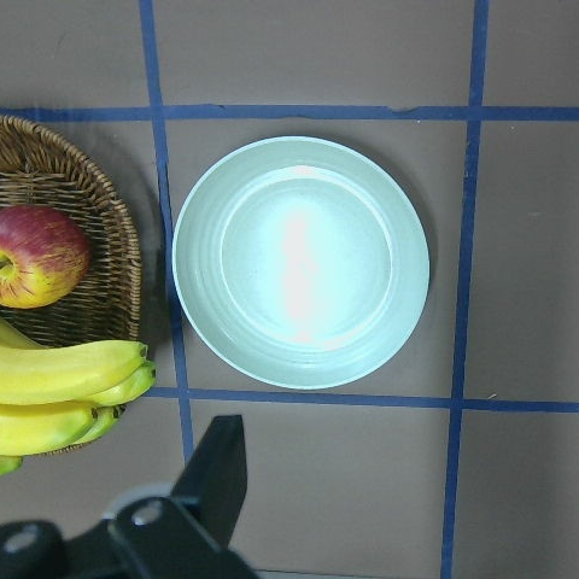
Query: What's the along-axis gap between the gripper tips and the plate @ (303, 259)? Report lengths in mm. A rough figure will do. Digits only.
Result: 292
Query: Horizontal alignment with the plate @ (303, 259) requires moving which way, left or right?
Result: left
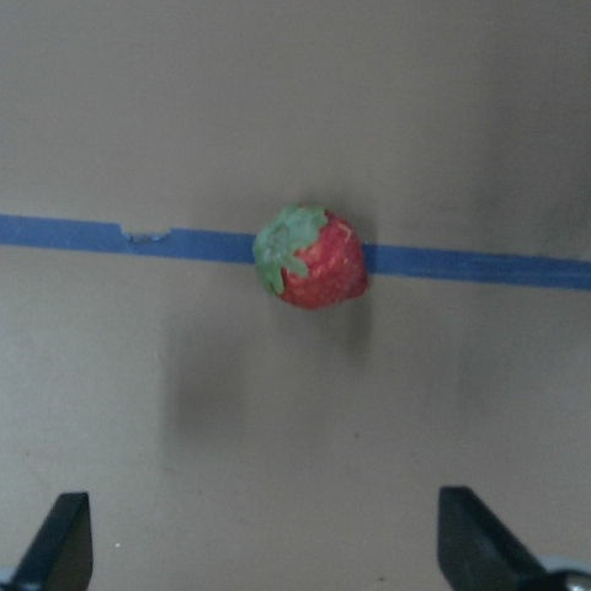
Query: What's the along-axis gap between the gripper tips and the strawberry @ (307, 251)? Report lengths in mm. A rough figure will do. Digits only.
Result: 7
Query: Horizontal alignment with the strawberry @ (307, 251) requires moving which way, left or right?
Result: right
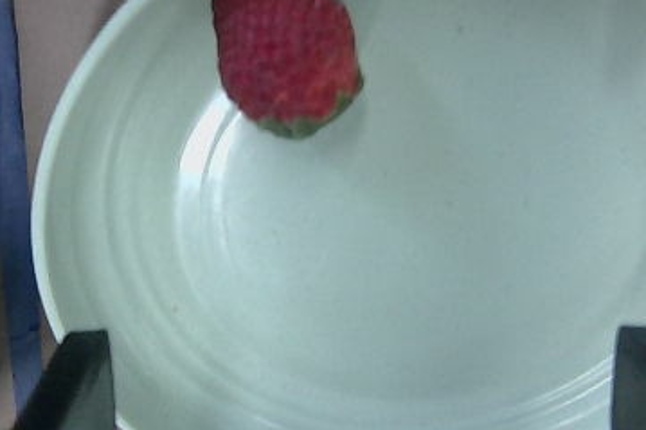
Query: What's the along-axis gap between the gripper tips and the plate @ (364, 315)? Report lengths in mm. A rough figure will do. Digits only.
Result: 77
Query: Horizontal alignment with the strawberry @ (288, 62) requires moving which way, left or right?
Result: left
